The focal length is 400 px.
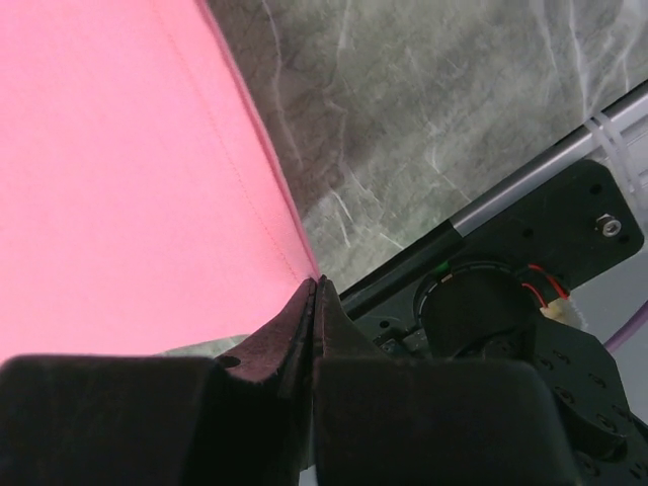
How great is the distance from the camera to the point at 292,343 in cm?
8.7

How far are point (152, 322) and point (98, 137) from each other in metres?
0.121

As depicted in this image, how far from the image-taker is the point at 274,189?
21.1 centimetres

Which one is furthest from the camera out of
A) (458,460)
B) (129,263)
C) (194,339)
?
(194,339)

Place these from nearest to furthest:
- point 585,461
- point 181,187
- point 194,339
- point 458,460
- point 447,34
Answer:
1. point 458,460
2. point 585,461
3. point 447,34
4. point 181,187
5. point 194,339

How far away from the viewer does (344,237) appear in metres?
0.234

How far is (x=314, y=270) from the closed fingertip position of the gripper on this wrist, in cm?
8.9

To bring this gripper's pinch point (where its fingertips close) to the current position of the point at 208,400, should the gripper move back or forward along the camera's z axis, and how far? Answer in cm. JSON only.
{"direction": "back", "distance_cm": 11.5}

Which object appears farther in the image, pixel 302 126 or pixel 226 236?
pixel 226 236

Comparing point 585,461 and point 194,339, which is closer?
point 585,461

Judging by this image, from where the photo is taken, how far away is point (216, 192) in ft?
0.694

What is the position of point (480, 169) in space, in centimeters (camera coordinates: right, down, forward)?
(8.1, -3.9, 21.6)

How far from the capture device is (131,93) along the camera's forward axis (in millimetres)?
188

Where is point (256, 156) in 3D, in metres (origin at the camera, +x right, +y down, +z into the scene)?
(-0.038, -0.043, 0.203)

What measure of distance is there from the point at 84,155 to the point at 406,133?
0.547ft

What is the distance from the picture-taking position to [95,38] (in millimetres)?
177

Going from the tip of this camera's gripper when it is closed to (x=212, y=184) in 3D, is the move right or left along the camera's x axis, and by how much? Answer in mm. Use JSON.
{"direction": "left", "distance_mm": 58}

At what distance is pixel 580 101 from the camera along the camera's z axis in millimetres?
199

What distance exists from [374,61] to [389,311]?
0.473 ft

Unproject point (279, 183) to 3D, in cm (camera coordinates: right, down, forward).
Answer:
(-2.7, -3.0, 21.1)

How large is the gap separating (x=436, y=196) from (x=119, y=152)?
170 mm

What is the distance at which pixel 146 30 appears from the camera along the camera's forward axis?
0.175 metres

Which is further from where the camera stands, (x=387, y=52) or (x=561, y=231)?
(x=561, y=231)

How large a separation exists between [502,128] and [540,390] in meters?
0.200

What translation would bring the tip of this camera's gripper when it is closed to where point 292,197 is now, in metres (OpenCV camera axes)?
(-0.016, -0.042, 0.069)

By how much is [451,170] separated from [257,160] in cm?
10.3

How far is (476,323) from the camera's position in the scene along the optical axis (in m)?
0.187
